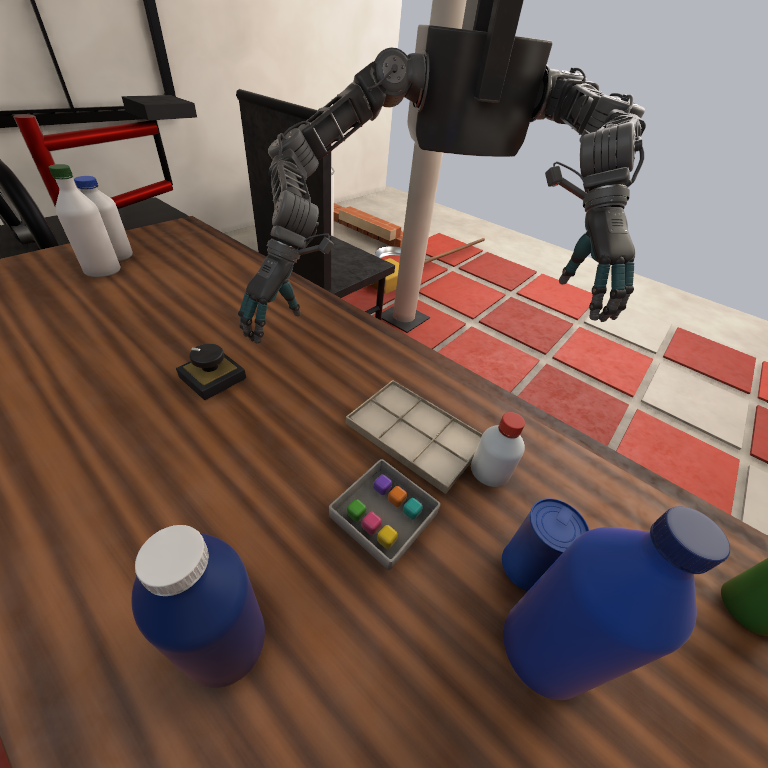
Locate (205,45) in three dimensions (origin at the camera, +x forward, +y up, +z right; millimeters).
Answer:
(2433, 2116, -1116)

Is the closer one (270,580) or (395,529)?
(270,580)

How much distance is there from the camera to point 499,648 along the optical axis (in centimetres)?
47.6

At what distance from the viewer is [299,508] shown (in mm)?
587

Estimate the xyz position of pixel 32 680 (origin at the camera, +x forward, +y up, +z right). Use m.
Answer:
(0.414, -0.316, -0.374)

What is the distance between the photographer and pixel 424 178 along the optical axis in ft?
6.03

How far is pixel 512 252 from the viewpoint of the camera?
340.2cm

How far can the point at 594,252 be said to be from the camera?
2.003 ft

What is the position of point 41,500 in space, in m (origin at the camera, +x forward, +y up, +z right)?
(0.559, -0.167, -0.492)

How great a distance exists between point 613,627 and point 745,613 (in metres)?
0.37

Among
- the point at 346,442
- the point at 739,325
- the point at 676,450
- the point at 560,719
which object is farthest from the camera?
the point at 739,325

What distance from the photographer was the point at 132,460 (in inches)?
24.46

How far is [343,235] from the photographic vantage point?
3.33 meters

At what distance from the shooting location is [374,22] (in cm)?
324.4

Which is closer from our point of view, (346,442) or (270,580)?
(270,580)

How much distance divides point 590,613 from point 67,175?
122.6 centimetres

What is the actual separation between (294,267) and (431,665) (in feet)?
4.92

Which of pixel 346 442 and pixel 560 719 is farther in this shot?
pixel 346 442

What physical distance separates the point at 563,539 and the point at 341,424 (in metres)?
0.40

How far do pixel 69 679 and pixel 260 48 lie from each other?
11.500 feet

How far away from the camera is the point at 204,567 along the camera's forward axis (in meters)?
0.32

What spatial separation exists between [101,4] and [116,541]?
112.11 inches

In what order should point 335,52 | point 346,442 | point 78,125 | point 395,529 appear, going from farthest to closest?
1. point 335,52
2. point 78,125
3. point 346,442
4. point 395,529
